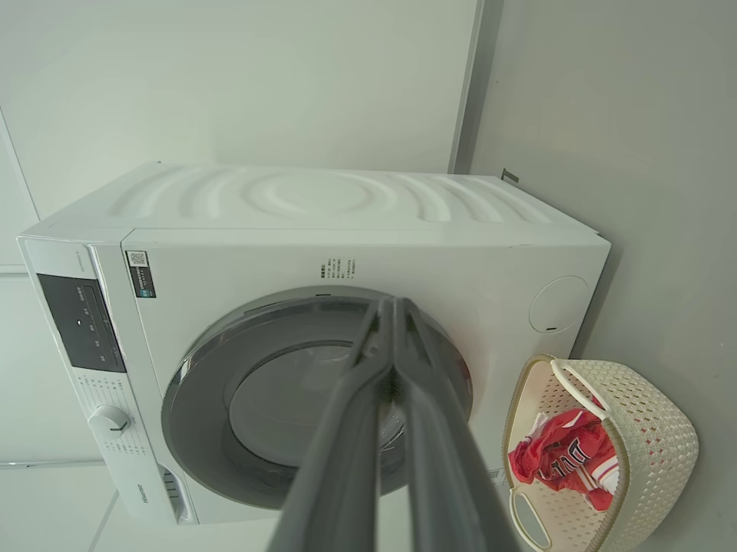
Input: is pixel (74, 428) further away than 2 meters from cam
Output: Nope.
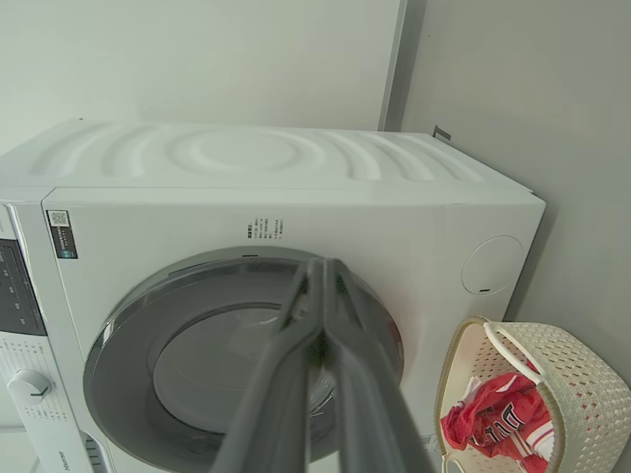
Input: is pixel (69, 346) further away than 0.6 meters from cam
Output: Nope.
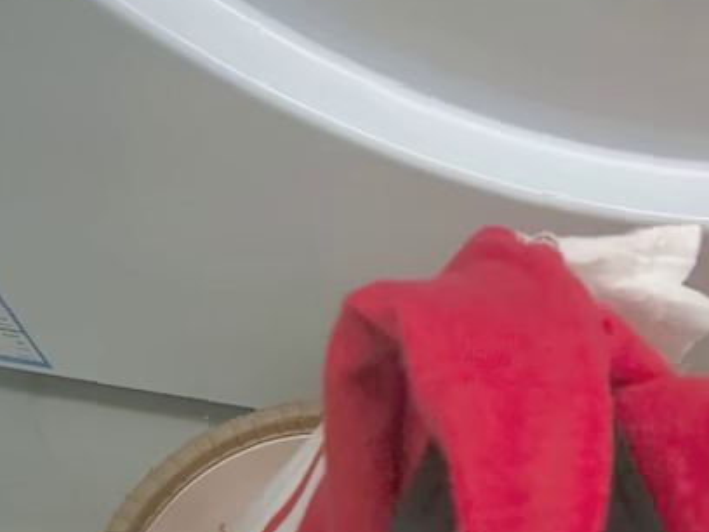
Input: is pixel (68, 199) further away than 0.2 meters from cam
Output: Yep.
